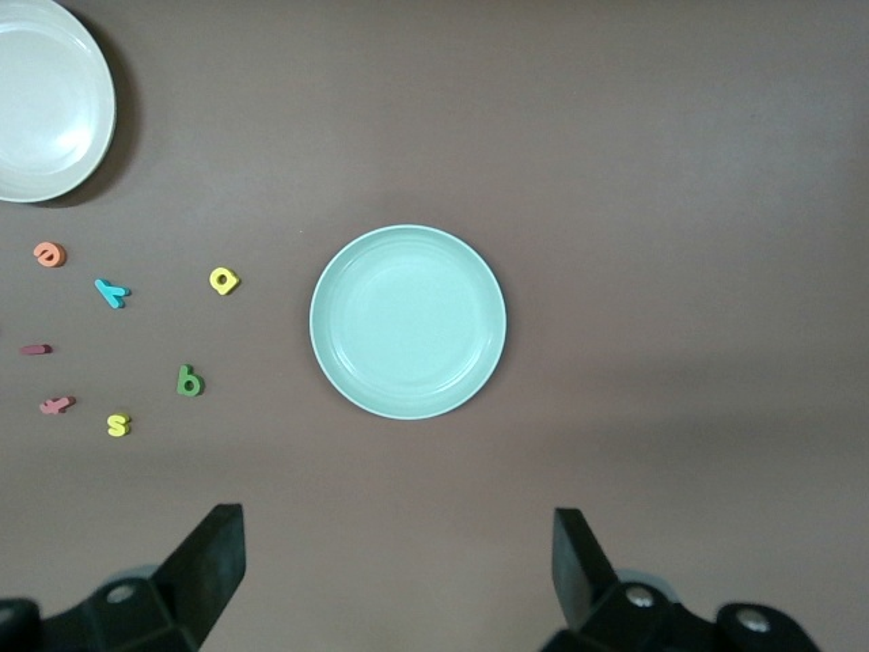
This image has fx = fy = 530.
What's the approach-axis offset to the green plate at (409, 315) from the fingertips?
About 39 cm.
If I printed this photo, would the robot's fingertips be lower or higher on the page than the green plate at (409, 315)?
In the photo, the robot's fingertips appear lower than the green plate at (409, 315).
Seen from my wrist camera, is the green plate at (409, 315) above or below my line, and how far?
It's 3 cm up.
